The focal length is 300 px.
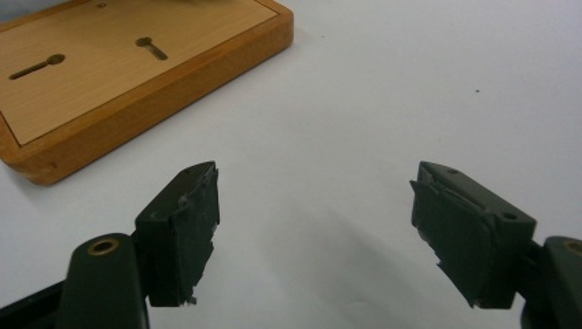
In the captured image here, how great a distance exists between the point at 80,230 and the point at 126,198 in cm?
2.3

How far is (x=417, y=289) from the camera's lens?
0.391 feet

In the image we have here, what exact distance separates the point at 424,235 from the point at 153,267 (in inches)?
2.92

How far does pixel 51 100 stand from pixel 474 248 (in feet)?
0.605

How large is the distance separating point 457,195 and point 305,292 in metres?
0.071

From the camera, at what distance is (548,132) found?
0.166 meters

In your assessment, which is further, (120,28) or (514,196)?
(120,28)

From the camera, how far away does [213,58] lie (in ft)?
0.543

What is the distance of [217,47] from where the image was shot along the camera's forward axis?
0.560ft

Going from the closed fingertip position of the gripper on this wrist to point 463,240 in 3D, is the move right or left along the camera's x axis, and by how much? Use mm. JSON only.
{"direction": "right", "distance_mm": 33}

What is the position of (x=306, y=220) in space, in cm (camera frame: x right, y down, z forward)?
(0.7, 2.5, 13.5)

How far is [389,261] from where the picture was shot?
12.5cm

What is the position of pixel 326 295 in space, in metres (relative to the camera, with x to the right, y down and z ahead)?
(0.014, 0.052, 0.118)

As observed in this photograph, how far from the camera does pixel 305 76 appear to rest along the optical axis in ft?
0.622

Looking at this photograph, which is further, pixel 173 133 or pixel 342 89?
pixel 342 89

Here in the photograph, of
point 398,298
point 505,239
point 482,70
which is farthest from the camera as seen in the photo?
point 482,70

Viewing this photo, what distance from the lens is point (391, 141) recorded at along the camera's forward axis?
16.1cm

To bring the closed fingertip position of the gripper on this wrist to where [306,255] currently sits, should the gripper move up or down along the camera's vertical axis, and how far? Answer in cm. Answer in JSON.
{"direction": "down", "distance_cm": 3.2}

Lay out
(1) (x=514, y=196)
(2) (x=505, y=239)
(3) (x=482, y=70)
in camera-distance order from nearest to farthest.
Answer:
1. (2) (x=505, y=239)
2. (1) (x=514, y=196)
3. (3) (x=482, y=70)

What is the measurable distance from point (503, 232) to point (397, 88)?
0.137 metres

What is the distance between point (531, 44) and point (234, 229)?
0.793ft

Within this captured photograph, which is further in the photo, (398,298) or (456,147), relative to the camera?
(456,147)

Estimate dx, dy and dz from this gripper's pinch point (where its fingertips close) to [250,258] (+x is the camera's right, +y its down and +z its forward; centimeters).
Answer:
(-2.6, 3.3, 1.3)

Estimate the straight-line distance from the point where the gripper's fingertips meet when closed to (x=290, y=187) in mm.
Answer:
34

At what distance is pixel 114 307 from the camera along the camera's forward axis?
0.158 feet

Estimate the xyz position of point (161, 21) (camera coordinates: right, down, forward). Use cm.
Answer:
(-8.1, -8.9, 18.5)

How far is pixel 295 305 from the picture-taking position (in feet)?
0.379
